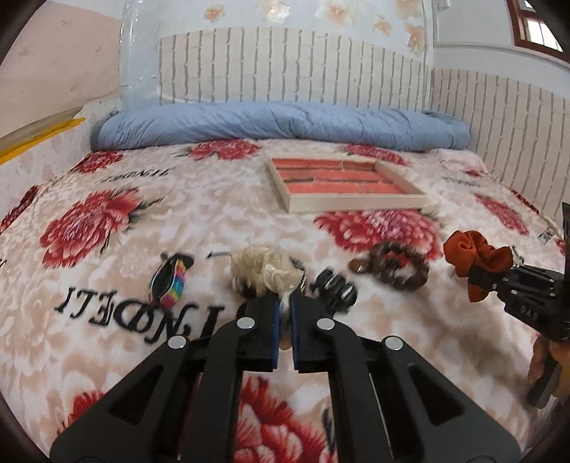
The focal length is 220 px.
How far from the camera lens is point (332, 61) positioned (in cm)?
101.8

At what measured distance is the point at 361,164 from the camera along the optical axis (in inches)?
23.88

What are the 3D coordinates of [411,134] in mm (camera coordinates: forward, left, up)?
(878, -618, 451)

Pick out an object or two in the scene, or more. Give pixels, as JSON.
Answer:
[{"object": "cream scrunchie", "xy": [265, 272]}]

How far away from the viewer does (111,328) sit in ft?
0.515

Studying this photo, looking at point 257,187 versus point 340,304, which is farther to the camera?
point 257,187

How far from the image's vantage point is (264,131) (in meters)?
0.822

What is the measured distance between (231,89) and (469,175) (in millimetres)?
1357

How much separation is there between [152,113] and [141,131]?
0.102 metres

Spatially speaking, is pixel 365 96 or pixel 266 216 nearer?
pixel 266 216

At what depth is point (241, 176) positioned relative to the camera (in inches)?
19.33

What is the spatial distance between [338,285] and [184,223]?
249mm

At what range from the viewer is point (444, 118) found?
3.105ft

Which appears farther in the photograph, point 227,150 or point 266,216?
point 227,150

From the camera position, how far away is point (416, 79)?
1097 millimetres

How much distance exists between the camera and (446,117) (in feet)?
3.100

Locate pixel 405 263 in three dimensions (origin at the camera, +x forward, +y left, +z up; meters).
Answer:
(0.281, -0.173, -0.052)

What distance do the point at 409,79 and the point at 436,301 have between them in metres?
1.576
